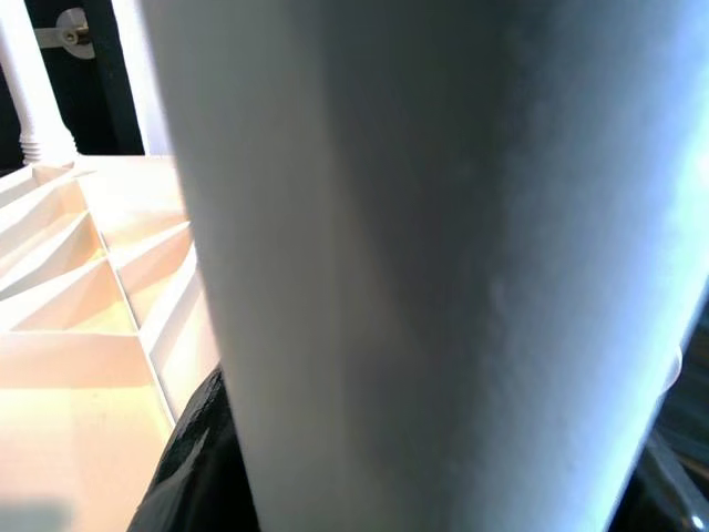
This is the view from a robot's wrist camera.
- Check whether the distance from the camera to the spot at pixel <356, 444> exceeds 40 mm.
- Yep
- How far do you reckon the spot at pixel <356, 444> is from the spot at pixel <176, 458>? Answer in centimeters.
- 2.6 cm
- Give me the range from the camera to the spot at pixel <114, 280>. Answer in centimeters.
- 26.9 cm
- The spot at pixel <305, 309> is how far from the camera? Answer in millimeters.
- 54 mm
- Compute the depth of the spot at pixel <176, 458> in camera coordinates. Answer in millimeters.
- 64 mm
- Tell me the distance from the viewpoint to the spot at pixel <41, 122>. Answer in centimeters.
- 42.2 cm
